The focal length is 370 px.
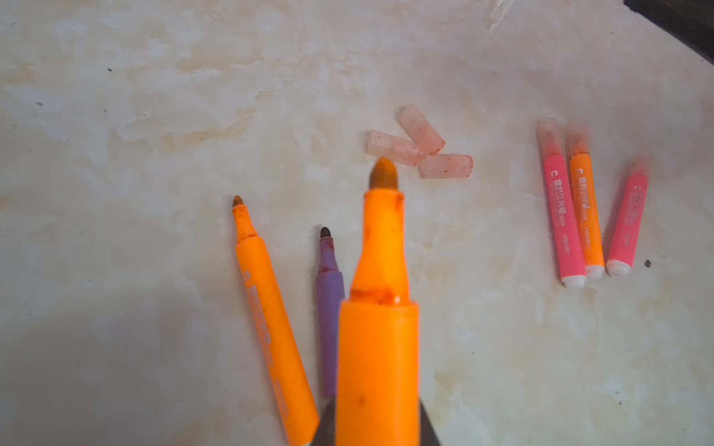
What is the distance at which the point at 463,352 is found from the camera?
21.4 centimetres

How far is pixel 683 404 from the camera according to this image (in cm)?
24.4

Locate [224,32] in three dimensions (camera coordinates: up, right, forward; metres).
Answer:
(0.123, -0.091, 0.251)

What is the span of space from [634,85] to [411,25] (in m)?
0.262

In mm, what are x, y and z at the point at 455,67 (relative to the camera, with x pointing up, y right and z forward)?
(125, 84, 305)

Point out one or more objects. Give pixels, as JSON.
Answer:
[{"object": "purple pen", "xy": [330, 310]}, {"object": "uncapped orange pen", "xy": [377, 360]}]

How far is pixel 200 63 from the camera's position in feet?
0.775

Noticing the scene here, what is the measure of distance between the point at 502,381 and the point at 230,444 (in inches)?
5.81

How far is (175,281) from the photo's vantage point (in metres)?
0.187

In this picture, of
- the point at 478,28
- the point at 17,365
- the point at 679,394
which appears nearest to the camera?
the point at 17,365

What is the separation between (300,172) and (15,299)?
0.142m

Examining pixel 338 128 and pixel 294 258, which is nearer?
pixel 294 258

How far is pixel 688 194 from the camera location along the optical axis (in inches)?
13.07

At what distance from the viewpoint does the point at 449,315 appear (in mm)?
221

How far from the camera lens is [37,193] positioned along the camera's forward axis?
18.4 centimetres

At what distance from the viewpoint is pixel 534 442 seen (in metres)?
0.207

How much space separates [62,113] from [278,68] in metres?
0.124

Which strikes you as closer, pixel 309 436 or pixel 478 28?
pixel 309 436
